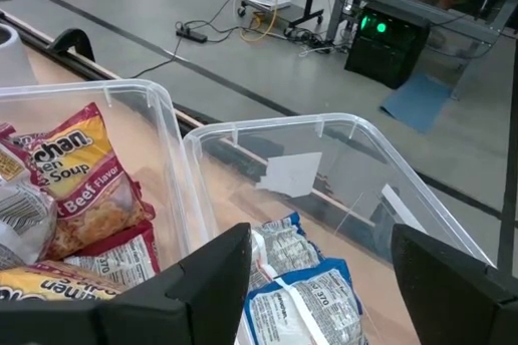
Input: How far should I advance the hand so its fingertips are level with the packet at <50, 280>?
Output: 6.8 cm
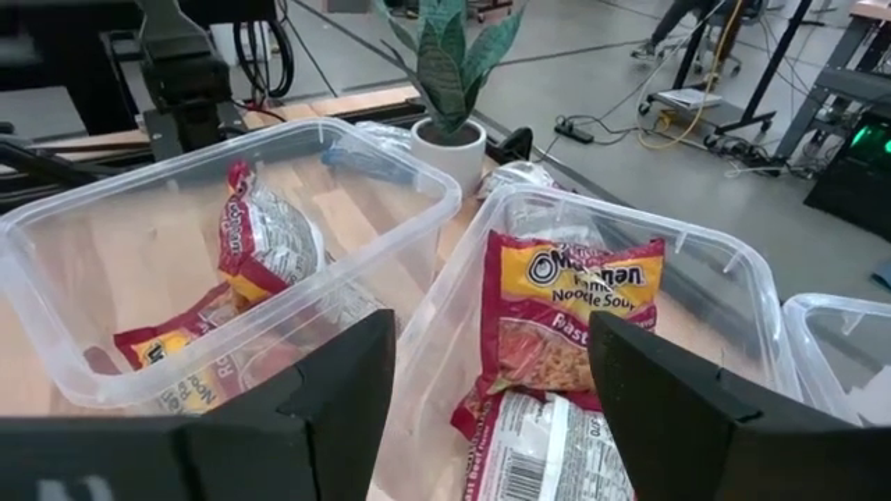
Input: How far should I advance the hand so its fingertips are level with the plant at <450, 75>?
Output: 44.2 cm
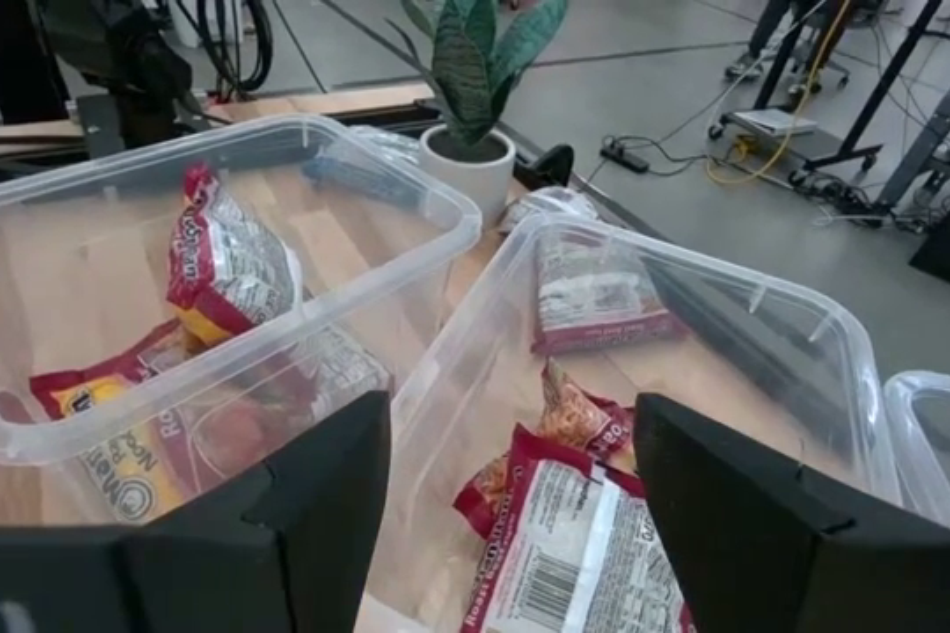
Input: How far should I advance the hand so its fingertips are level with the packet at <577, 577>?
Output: 10.8 cm
